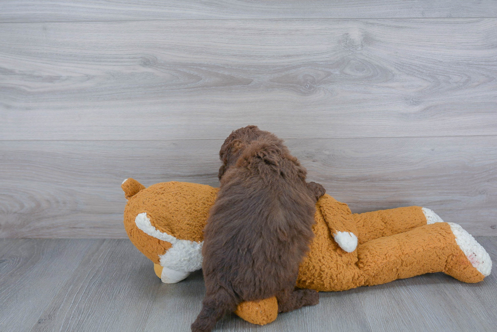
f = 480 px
Find the depth of the stuffed animal. Use mm. Leave out the unit. 1065
The point at (x=7, y=266) is further than the point at (x=216, y=229) by how much? Use mm. Leave out the unit. 261
What's the distance to the point at (x=429, y=171) from the camera position? Use mm. Leave out the unit. 1271
For the log: distance between the point at (x=429, y=171) and the stuffed animal at pixel (x=329, y=249)? Use mm. Leave out the unit. 404
